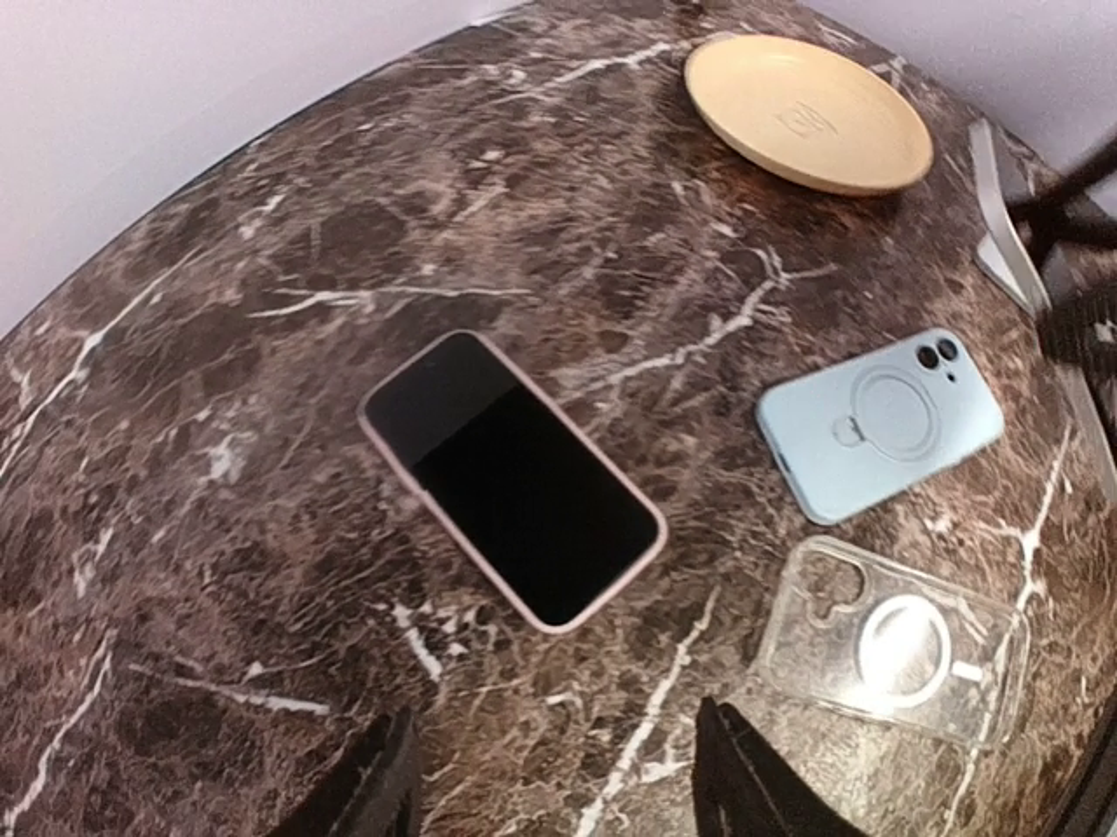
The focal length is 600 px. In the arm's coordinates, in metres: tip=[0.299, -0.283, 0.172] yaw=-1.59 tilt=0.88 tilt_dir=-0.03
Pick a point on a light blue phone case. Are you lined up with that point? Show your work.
Light blue phone case: at (884, 422)
Going straight down, the gripper lands at: (554, 715)
Offset right in the image ≈ 0.175 m
Offset up in the image ≈ 0.129 m
Image right, in the arm's axes = (cos(yaw), sin(yaw)) = (cos(-1.59), sin(-1.59)) = (-0.019, -1.000)
Image up, in the arm's axes = (-sin(yaw), cos(yaw)) = (1.000, -0.019)
Move = offset right * image right + offset up * image up = 0.175 * (-0.019, -1.000) + 0.129 * (1.000, -0.019) = (0.126, -0.177) m
New position = tip + move = (0.299, -0.283) + (0.126, -0.177) = (0.425, -0.460) m
Length of the move = sqrt(0.126^2 + (-0.177)^2) = 0.217 m
Lined up (within 0.02 m)? 0.217 >= 0.02, so no
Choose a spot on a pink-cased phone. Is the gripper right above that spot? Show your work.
Pink-cased phone: at (513, 475)
Going straight down, the gripper lands at: (554, 715)
Offset right in the image ≈ -0.017 m
Offset up in the image ≈ 0.108 m
Image right, in the arm's axes = (cos(yaw), sin(yaw)) = (cos(-1.59), sin(-1.59)) = (-0.019, -1.000)
Image up, in the arm's axes = (-sin(yaw), cos(yaw)) = (1.000, -0.019)
Move = offset right * image right + offset up * image up = -0.017 * (-0.019, -1.000) + 0.108 * (1.000, -0.019) = (0.108, 0.015) m
New position = tip + move = (0.299, -0.283) + (0.108, 0.015) = (0.407, -0.268) m
Length of the move = sqrt(0.108^2 + 0.015^2) = 0.109 m
Lined up (within 0.02 m)? 0.109 >= 0.02, so no
